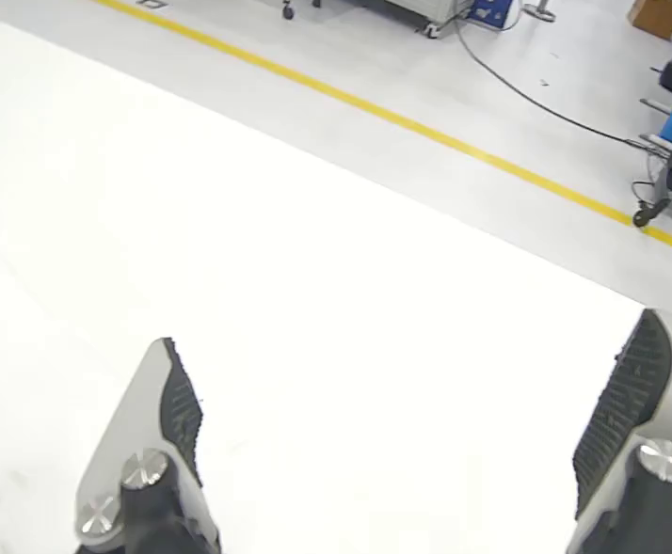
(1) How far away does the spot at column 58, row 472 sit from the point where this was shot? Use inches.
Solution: About 9 in from the camera.
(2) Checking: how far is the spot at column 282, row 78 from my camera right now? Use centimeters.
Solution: The camera is 214 cm from the spot at column 282, row 78.
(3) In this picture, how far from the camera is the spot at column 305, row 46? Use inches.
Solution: It's roughly 96 in from the lens.
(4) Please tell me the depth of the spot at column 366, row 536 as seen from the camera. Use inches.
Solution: Approximately 9 in.
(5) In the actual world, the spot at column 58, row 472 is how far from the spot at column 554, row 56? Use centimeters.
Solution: Looks like 385 cm.
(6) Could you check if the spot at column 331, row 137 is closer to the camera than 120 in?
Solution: yes
